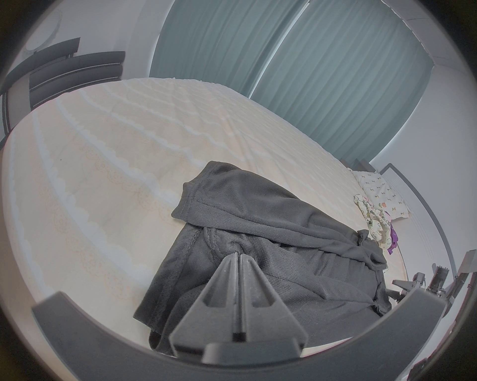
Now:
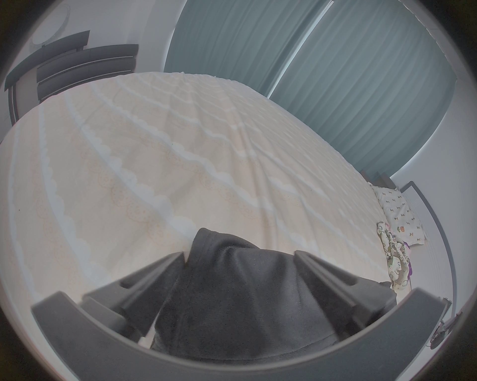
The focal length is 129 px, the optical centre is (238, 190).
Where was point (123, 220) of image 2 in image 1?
[163, 161]
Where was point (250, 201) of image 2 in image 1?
[239, 159]
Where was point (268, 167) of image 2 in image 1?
[250, 143]
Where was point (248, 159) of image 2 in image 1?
[236, 137]
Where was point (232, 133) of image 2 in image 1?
[223, 123]
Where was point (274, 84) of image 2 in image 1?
[255, 85]
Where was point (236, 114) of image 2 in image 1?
[224, 110]
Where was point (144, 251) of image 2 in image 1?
[180, 175]
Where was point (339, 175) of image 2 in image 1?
[314, 157]
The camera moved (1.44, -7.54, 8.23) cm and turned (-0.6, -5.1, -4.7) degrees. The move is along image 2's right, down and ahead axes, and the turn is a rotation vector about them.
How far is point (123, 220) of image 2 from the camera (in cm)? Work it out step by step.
In image 1: (163, 161)
Lens distortion: too large to triangulate
Depth by eye ≈ 8.7 cm
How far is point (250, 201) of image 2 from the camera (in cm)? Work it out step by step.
In image 1: (239, 159)
Lens distortion: small
Corrected for the turn = (239, 159) rotated by (0.6, 5.1, 4.7) degrees = (253, 158)
Shift in y = 158 − 201 = -43 px
Pixels from centre = 158 − 190 = -32 px
Depth = (focal length × move down − pixels from centre × move ahead) ÷ shift = (129 × (-7.54) − (-32) × 8.23) ÷ (-43) = (-972.66 − (-263.36)) ÷ (-43) = -709.3 ÷ (-43) = 16.5 cm
